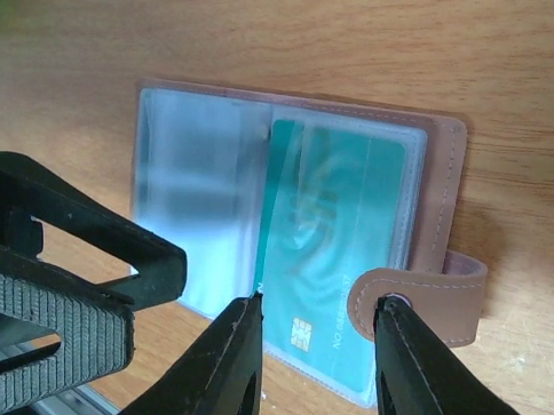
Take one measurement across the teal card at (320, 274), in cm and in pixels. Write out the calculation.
Physical span ~ 9.1 cm
Edges: (307, 374), (340, 131)
Span in pixels = sqrt((340 - 307)**2 + (374 - 131)**2) = 245 px
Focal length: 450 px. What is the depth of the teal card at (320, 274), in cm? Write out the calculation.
Distance = focal length * physical span / span in pixels = 450 * 9.1 / 245 = 16.7 cm
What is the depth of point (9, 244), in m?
0.147
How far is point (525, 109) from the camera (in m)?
0.127
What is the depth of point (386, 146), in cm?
14.4
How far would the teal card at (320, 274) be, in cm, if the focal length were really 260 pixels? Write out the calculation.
Distance = focal length * physical span / span in pixels = 260 * 9.1 / 245 = 9.7 cm
